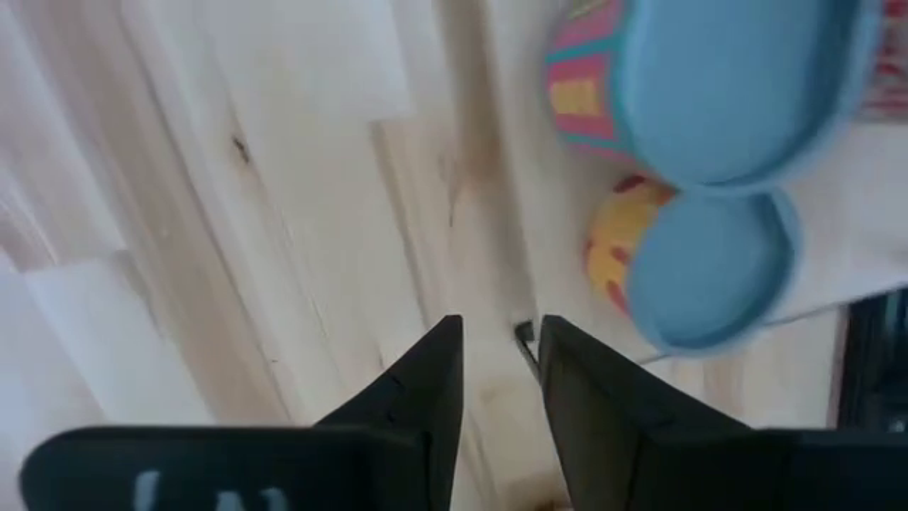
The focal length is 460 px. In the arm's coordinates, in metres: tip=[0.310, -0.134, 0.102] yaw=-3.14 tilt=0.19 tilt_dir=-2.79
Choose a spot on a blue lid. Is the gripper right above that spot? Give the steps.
Blue lid: pixel (704, 300)
Spot straight below the gripper: (439, 231)
Gap right in the image ~ 0.103 m
Gap up in the image ~ -0.021 m
Image right, in the arm's axes = (cos(yaw), sin(yaw)) = (cos(-3.14), sin(-3.14)) = (-1.000, -0.002)
Image up, in the arm's axes = (-sin(yaw), cos(yaw)) = (0.002, -1.000)
Move = gap right * image right + gap up * image up = 0.103 * (-1.000, -0.002) + (-0.021) * (0.002, -1.000) = (-0.103, 0.021) m
New position = tip + move = (0.310, -0.134) + (-0.103, 0.021) = (0.207, -0.113) m
Distance to move = sqrt((-0.103)**2 + 0.021**2) = 0.105 m
Lined up (within 0.02 m)? 0.105 >= 0.02, so no
